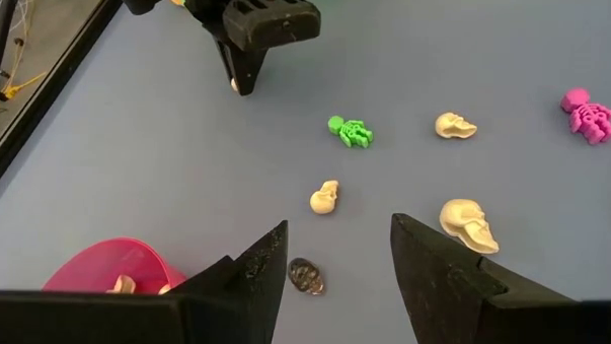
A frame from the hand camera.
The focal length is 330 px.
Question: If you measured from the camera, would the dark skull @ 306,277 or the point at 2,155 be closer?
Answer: The closer one is the dark skull @ 306,277.

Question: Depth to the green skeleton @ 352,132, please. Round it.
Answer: Roughly 23 cm.

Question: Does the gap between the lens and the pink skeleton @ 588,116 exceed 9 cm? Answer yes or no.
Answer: yes

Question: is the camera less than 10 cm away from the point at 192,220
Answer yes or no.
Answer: no

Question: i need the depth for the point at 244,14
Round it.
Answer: The point at 244,14 sits about 19 cm away.

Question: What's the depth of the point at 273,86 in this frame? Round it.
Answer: About 30 cm.

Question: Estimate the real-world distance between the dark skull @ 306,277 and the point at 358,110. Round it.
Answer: They're about 13 cm apart.

